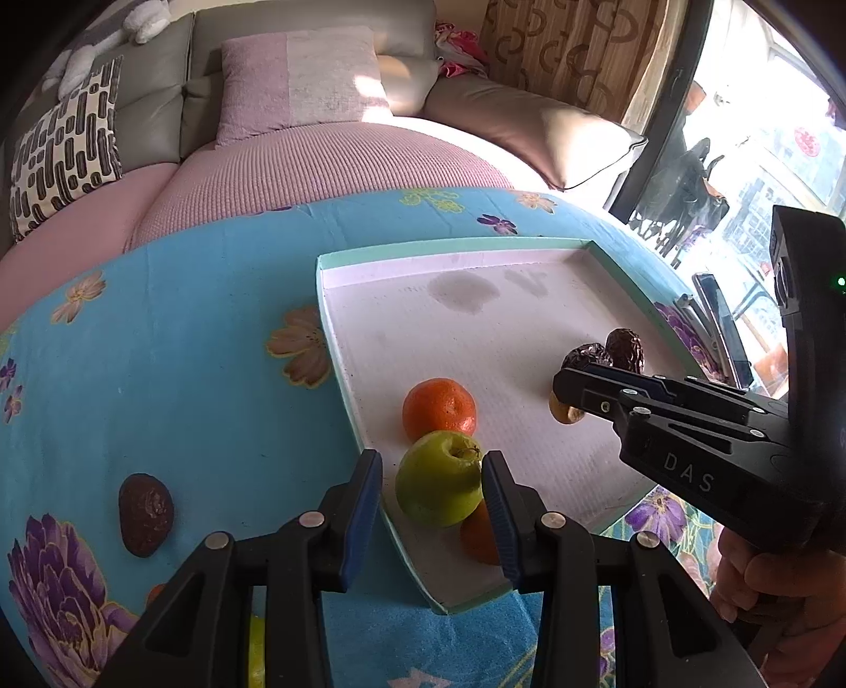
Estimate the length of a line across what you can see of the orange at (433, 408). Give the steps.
Physical size ≈ 3.8 cm
Opposite edges: (402, 413), (474, 403)
Apparent size = √((474 - 402)² + (413 - 403)²) = 73 px
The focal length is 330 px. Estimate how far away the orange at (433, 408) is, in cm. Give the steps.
Depth = focal length · physical size / apparent size = 330 · 3.8 / 73 = 17.2 cm
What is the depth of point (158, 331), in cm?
18.8
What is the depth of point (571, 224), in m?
0.40
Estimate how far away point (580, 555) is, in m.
0.06
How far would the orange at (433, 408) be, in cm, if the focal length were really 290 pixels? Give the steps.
Depth = focal length · physical size / apparent size = 290 · 3.8 / 73 = 15.1 cm
